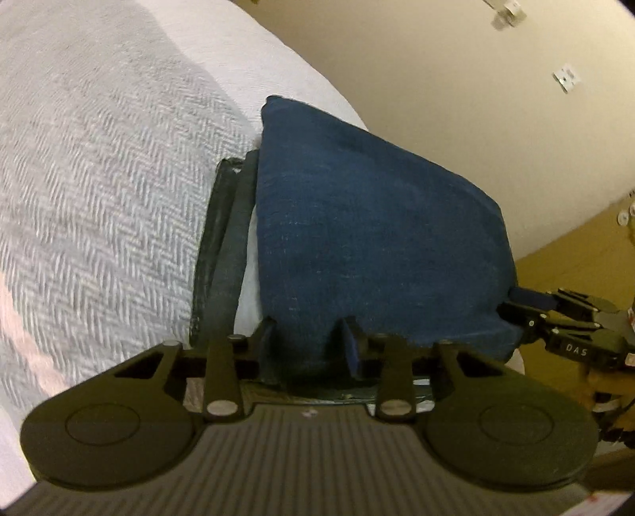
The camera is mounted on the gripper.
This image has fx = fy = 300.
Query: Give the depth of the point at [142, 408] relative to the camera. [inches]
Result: 2 inches
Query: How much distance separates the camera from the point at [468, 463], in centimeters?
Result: 4 centimeters
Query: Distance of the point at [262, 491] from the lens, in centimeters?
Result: 4 centimeters
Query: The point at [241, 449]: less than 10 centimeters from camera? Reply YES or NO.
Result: YES
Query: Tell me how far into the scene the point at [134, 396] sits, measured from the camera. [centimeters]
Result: 6 centimeters
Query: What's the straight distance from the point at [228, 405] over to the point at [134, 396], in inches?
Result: 1 inch
